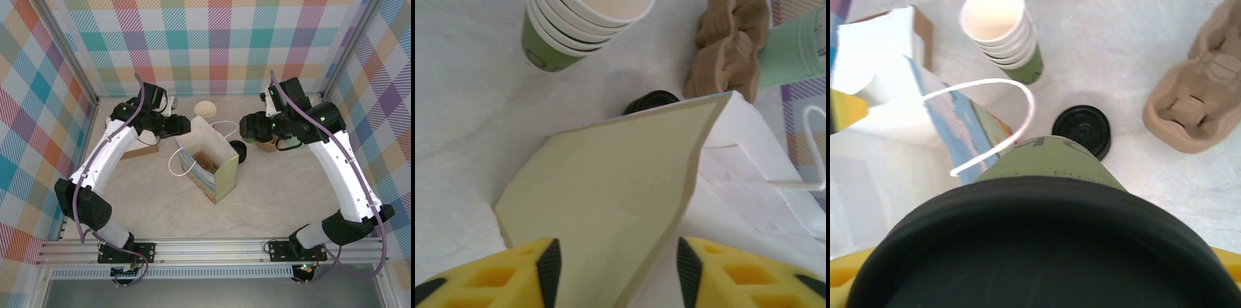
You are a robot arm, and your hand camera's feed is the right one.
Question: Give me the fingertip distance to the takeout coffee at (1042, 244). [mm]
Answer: Approximately 43 mm

